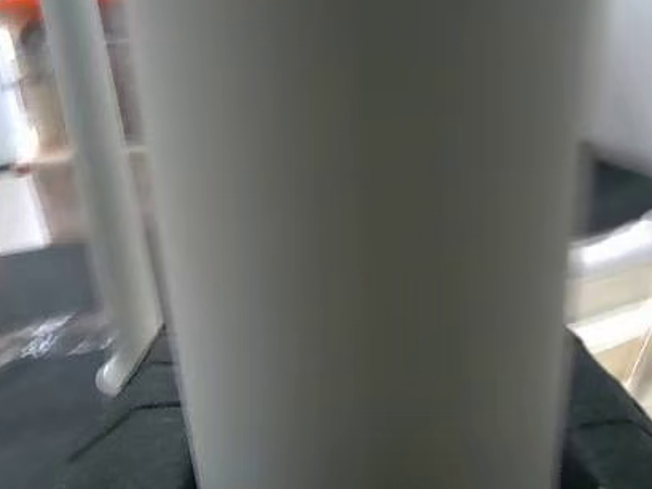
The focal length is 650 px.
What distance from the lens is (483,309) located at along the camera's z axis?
0.182 feet

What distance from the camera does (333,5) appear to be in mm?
46

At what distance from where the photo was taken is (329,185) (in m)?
0.05

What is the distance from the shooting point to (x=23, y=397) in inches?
17.39

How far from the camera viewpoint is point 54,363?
47.6 centimetres

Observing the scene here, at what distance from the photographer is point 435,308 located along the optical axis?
55mm

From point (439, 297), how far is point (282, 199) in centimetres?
1.5

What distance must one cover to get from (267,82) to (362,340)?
0.02 metres

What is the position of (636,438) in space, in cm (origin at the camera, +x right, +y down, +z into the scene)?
(3.1, 2.0, 6.8)

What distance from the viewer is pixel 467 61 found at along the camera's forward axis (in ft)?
0.16

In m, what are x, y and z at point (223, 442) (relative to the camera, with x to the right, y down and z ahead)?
(-0.009, 0.018, 0.057)

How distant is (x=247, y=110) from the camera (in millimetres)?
50

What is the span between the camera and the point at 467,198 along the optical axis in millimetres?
51

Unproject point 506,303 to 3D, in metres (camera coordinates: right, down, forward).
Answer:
(0.015, 0.005, 0.056)

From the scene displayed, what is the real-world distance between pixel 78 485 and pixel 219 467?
0.01 m

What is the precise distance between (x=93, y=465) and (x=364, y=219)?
36 mm

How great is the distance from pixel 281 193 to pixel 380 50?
1.3 cm
